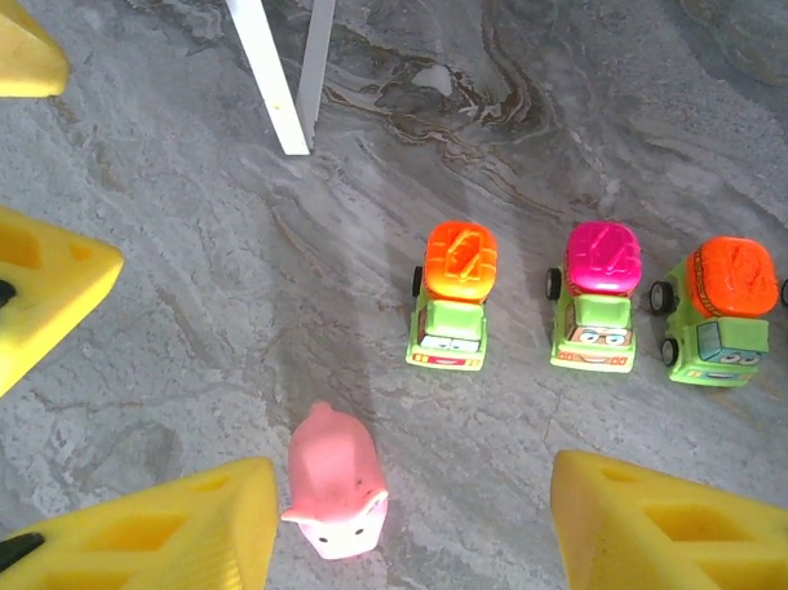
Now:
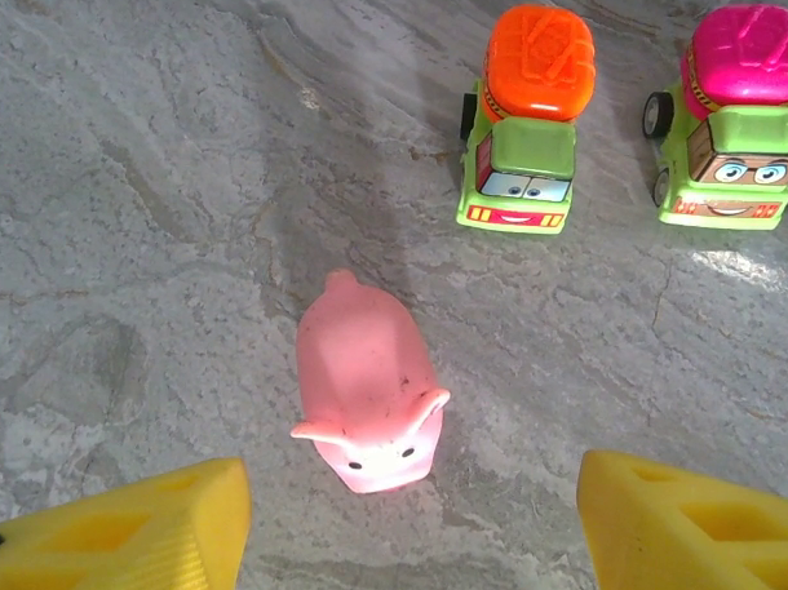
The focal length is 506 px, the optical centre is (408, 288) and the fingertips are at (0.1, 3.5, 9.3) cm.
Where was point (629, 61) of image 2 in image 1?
[539, 237]
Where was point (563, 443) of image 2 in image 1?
[475, 526]
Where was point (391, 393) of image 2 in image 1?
[349, 490]
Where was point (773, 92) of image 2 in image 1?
[613, 286]
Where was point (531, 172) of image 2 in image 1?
[451, 336]
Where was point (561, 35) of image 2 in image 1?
[472, 245]
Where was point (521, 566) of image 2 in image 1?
out of view
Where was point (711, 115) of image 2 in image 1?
[575, 297]
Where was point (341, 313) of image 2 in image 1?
[319, 433]
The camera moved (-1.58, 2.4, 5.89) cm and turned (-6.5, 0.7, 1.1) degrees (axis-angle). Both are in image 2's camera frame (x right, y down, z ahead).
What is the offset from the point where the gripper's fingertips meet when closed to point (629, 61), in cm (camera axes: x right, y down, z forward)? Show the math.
Match in image 1: (539, 237)
Lens distortion: small
Without the rotation = (539, 237) rotated by (6.5, -0.7, -1.1) degrees = (533, 176)
Disparity in y = 176 - 61 = 115 px
Pixels from centre = 176 - 288 = -112 px
Depth = (focal length × move down - pixels from centre × move ahead) / disparity = (506 × 2.4 - (-112) × 5.89) / 115 = (1214.4 - (-659.68)) / 115 = 1874.08 / 115 = 16.3 cm
Right of the camera = (x - centre x) × depth / focal length = (629 - 408) × 16.3 / 506 = 7.1 cm
Down from the camera = (y - centre y) × depth / focal length = (61 - 288) × 16.3 / 506 = -7.3 cm
Offset = (right, down, depth) - fingertips = (7.1, -7.3, 16.3) - (0.1, 3.5, 9.3) = (7.0, -10.8, 7.0) cm
Between the fingers? no
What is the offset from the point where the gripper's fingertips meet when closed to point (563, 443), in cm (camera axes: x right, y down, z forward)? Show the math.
Match in image 1: (475, 526)
Lens distortion: small
Without the rotation = (475, 526) rotated by (6.5, -0.7, -1.1) degrees = (470, 458)
Disparity in x = 470 - 563 = -93 px
Pixels from centre = 470 - 408 = 62 px
Depth = (focal length × move right - pixels from centre × move ahead) / disparity = (506 × (-1.58) - 62 × 5.89) / (-93) = (-799.48 - 365.18) / (-93) = -1164.66 / (-93) = 12.5 cm
Right of the camera = (x - centre x) × depth / focal length = (563 - 408) × 12.5 / 506 = 3.8 cm
Down from the camera = (y - centre y) × depth / focal length = (443 - 288) × 12.5 / 506 = 3.8 cm
Offset = (right, down, depth) - fingertips = (3.8, 3.8, 12.5) - (0.1, 3.5, 9.3) = (3.7, 0.3, 3.2) cm
Between the fingers? no
